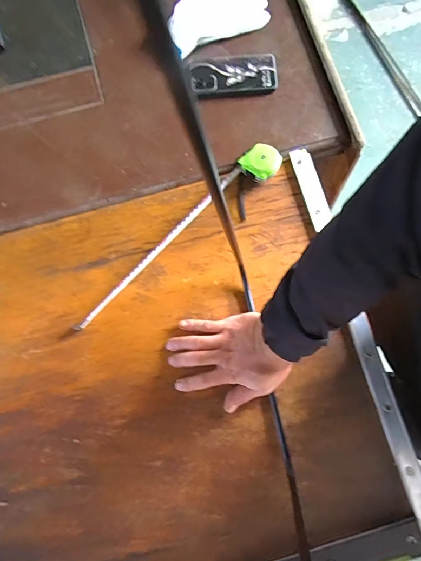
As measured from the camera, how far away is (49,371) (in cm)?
55.7

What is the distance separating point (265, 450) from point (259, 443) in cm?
1.3

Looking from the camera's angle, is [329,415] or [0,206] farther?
[0,206]

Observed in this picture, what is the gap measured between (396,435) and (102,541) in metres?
0.47

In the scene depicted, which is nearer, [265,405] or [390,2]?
[265,405]

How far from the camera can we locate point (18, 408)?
1.793ft

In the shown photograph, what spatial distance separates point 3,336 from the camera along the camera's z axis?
0.57 m

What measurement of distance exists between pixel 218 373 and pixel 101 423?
20.2cm

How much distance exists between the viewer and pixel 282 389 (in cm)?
55.1

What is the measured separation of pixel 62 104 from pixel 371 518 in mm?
859

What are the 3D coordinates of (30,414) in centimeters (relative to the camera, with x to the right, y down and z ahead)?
(-28.1, 21.0, 54.6)

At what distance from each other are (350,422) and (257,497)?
181mm

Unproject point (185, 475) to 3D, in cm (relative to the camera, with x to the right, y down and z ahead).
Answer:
(-3.8, 29.6, 53.0)

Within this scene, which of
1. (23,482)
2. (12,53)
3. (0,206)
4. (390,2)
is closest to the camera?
(23,482)

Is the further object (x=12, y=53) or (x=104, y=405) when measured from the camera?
(x=12, y=53)

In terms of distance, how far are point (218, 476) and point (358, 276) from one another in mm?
380

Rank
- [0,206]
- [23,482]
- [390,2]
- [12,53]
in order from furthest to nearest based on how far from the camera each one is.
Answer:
1. [390,2]
2. [12,53]
3. [0,206]
4. [23,482]

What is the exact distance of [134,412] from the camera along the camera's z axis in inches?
21.52

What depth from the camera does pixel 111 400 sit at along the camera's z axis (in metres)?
0.55

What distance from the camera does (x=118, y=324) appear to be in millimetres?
572

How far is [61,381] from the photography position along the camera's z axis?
555 mm

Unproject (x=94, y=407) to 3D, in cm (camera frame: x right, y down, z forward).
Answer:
(-18.2, 20.0, 55.0)

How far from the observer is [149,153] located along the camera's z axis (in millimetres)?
618
